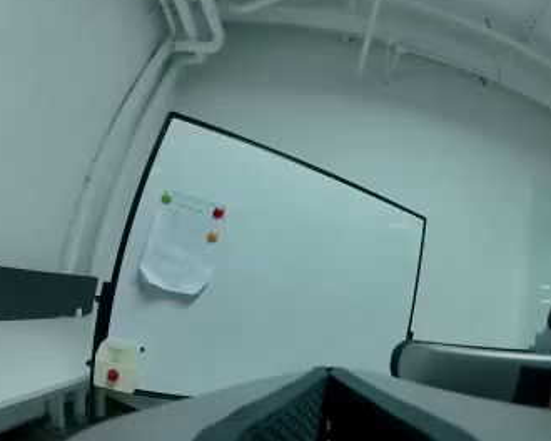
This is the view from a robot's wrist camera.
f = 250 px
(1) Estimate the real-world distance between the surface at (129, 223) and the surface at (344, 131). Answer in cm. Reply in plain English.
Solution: Measured in 3D, the distance from the surface at (129, 223) to the surface at (344, 131) is 164.7 cm.
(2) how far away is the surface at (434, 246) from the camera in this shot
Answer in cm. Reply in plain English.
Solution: The distance from the camera to the surface at (434, 246) is 159.1 cm.
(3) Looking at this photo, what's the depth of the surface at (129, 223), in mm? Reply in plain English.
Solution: The range from the camera to the surface at (129, 223) is 737 mm.
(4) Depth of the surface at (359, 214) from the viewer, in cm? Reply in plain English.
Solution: The surface at (359, 214) sits 99.3 cm from the camera.
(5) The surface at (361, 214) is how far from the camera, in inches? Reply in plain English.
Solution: Relative to the camera, the surface at (361, 214) sits at a depth of 39.2 in.
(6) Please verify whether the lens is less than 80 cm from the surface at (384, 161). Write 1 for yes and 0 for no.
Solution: 0
